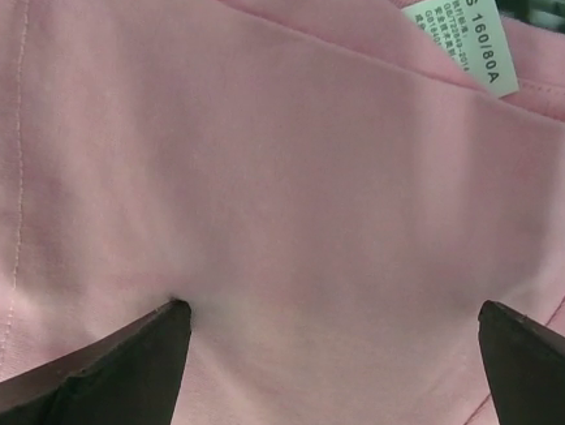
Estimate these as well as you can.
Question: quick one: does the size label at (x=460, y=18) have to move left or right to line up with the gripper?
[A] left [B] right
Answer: [A]

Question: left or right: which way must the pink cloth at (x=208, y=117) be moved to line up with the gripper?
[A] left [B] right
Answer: [B]

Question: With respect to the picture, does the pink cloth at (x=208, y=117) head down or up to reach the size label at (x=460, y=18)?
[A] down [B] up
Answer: [B]

